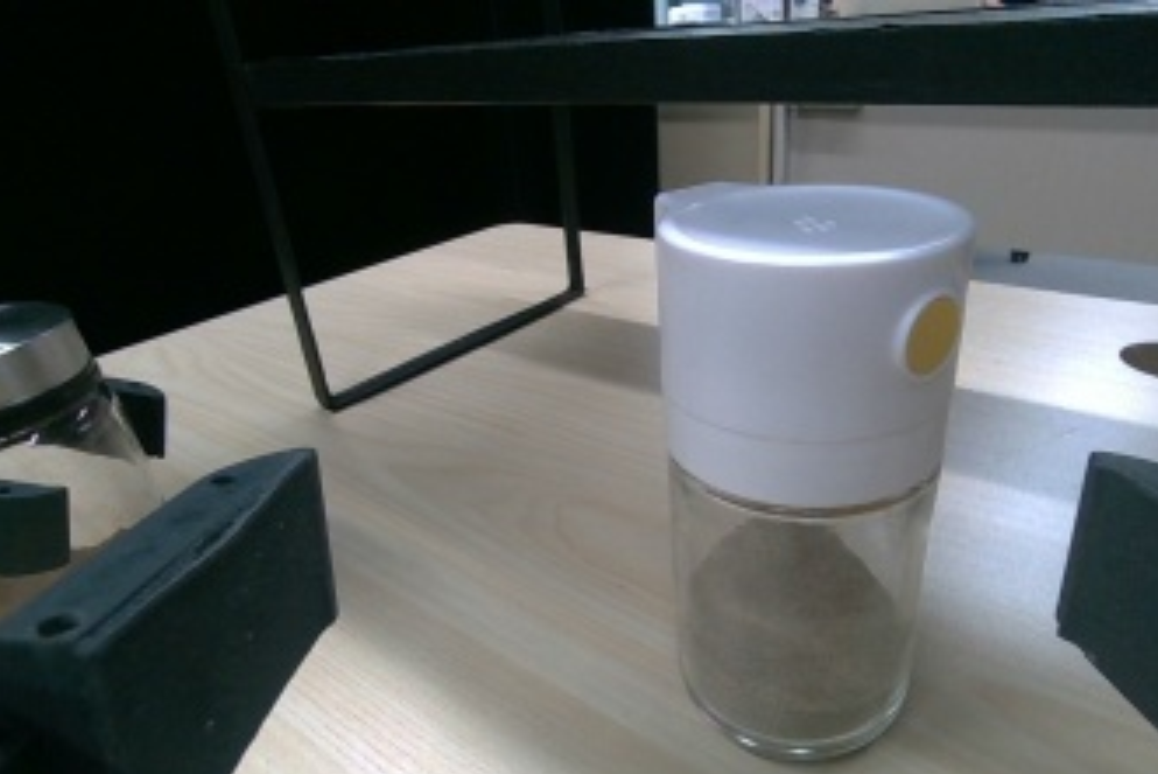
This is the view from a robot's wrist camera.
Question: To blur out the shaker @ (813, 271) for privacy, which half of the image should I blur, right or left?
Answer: right

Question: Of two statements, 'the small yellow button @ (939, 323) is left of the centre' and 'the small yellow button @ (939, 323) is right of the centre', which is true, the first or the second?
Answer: the second

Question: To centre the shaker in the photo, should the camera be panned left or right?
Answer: right

